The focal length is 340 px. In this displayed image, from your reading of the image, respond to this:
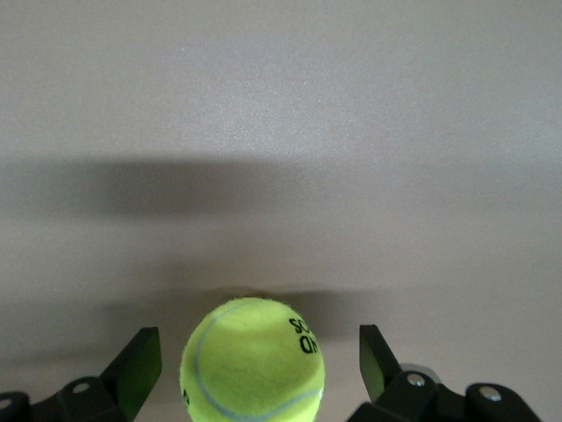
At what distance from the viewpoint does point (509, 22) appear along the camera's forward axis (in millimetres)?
182

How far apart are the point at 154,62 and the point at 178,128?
0.033 m

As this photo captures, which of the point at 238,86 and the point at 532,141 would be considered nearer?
the point at 238,86

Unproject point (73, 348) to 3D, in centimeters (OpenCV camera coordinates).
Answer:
(-11.1, 7.2, 17.8)

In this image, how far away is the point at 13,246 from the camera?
0.166m

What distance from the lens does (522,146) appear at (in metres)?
0.194

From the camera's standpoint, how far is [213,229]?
0.178 meters

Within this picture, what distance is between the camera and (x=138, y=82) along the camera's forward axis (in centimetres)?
16.2

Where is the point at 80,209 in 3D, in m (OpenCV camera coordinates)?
(-0.101, -0.001, 0.168)

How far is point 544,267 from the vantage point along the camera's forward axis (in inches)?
8.22

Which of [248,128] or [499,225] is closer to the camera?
[248,128]

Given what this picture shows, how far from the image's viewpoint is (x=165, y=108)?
0.544ft

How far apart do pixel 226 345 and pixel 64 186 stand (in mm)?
110

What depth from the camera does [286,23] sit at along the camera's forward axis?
0.549ft

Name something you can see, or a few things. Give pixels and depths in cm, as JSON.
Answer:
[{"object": "ball", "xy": [253, 364], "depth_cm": 13.8}]

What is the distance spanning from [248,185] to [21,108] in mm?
112
